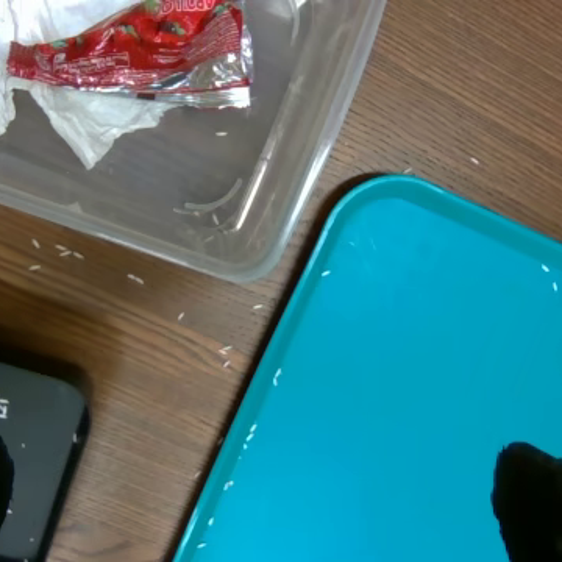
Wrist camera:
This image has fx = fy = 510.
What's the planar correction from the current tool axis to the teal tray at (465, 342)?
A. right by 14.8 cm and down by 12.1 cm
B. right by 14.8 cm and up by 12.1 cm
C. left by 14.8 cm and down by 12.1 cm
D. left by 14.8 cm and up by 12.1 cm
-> A
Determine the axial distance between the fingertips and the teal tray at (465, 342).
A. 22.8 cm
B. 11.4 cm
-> A
